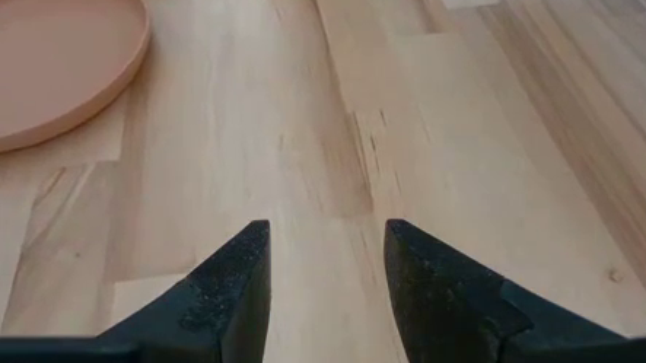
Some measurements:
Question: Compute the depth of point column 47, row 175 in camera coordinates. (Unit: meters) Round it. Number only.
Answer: 0.26

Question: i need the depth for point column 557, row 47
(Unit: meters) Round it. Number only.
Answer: 0.32

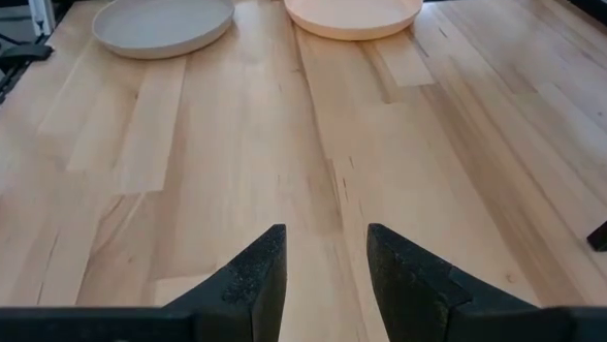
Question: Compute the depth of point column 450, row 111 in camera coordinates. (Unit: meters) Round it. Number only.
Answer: 0.32

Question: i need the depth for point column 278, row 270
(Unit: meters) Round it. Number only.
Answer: 0.08

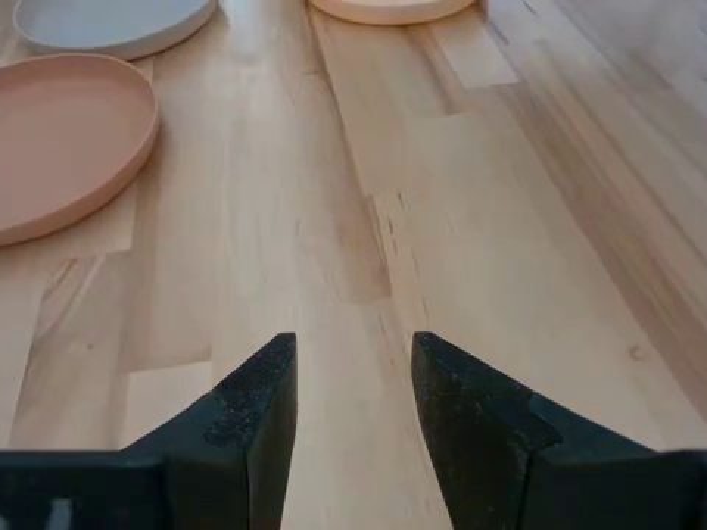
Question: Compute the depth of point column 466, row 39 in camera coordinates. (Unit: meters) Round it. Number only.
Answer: 0.39

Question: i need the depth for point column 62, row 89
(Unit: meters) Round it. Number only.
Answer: 0.36

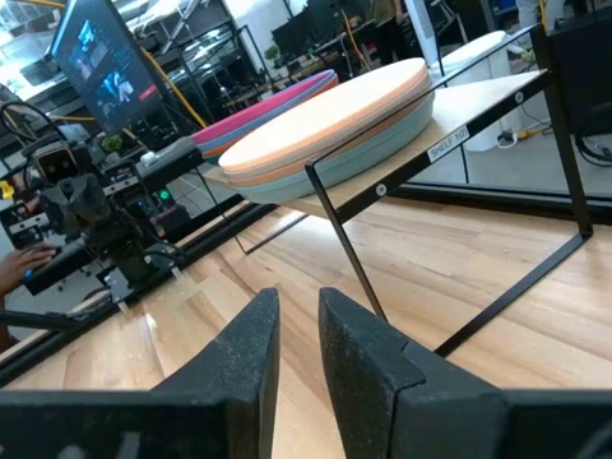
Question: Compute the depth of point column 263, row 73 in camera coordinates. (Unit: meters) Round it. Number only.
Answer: 4.28

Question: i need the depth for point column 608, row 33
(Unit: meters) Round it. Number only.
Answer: 1.78

